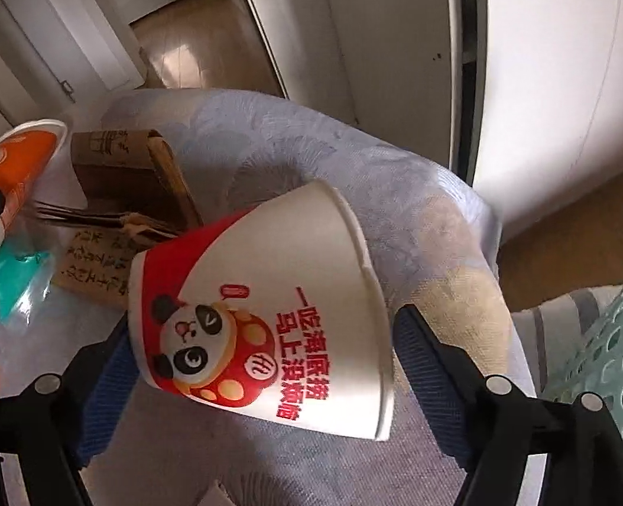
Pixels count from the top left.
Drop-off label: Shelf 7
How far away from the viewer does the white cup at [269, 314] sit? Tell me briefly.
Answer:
About 99 mm.
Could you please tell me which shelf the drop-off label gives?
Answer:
Shelf 7.
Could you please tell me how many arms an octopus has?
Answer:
An octopus has eight arms.
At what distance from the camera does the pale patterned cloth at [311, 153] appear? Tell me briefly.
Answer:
Its depth is about 165 mm.
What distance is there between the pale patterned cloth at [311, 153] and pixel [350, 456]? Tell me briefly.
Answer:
That's roughly 128 mm.
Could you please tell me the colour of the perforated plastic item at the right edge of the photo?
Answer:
The perforated plastic item is pale green.
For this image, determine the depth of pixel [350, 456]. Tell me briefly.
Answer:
Somewhere near 104 mm.
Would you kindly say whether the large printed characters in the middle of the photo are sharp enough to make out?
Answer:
Yes, the large printed characters are clear enough to make out.
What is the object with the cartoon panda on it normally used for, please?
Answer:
It is a cup, normally used for holding a drink or food.
